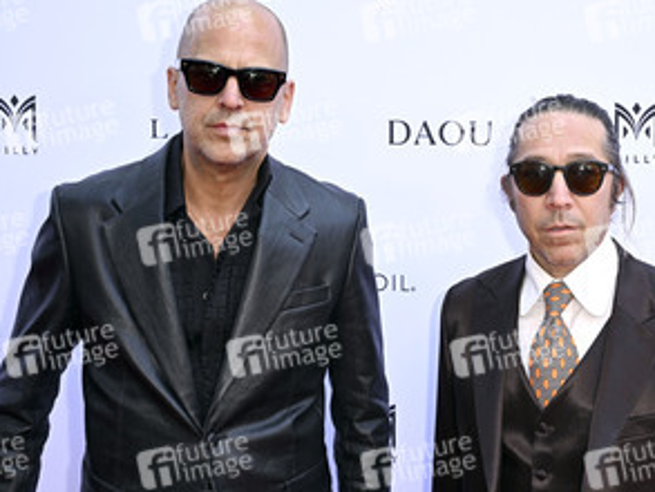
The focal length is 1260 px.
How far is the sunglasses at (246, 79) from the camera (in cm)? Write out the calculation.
Edges: (179, 67), (287, 82)
Actual span ≈ 15.9 cm
Apparent span = sqrt((287 - 179)^2 + (82 - 67)^2) = 109 px
Depth = focal length * actual span / apparent span = 1260 * 15.9 / 109 = 183.8 cm
